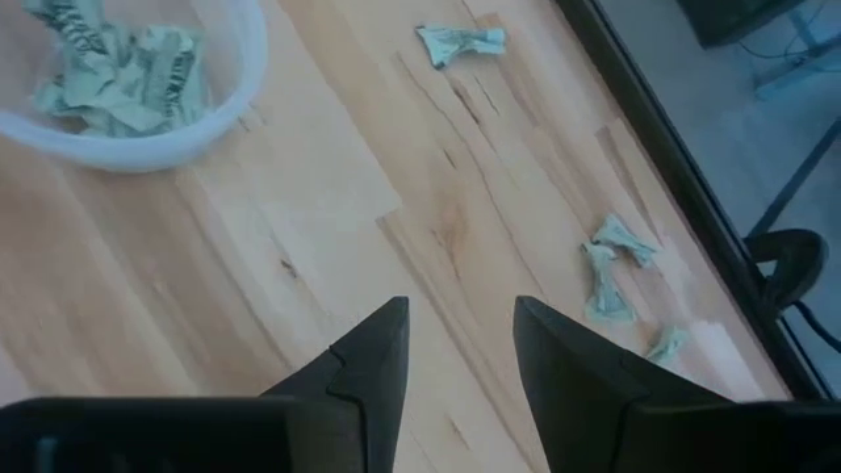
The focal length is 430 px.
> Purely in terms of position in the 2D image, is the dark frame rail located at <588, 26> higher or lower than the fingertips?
Higher
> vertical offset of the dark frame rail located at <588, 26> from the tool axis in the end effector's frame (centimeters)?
up: 9.7
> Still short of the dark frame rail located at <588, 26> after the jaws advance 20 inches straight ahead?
Nope
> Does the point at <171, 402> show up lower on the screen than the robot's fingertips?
Yep
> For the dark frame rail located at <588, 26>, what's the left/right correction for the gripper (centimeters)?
right: 12.3
